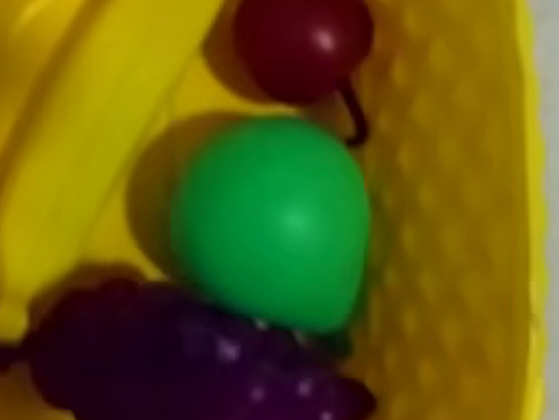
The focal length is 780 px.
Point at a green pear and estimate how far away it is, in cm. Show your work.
Location: (274, 226)
Edges: (257, 321), (282, 117)
Span in the image = √((282 - 257)² + (321 - 117)²) = 206 px
Real span ≈ 6.6 cm
Depth = focal length × real span / span in the image = 780 × 6.6 / 206 = 25.0 cm
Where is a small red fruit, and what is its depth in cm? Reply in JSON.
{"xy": [304, 33], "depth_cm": 24.9}
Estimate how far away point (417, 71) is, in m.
0.228
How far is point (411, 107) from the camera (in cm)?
23.2
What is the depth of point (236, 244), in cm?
24.2
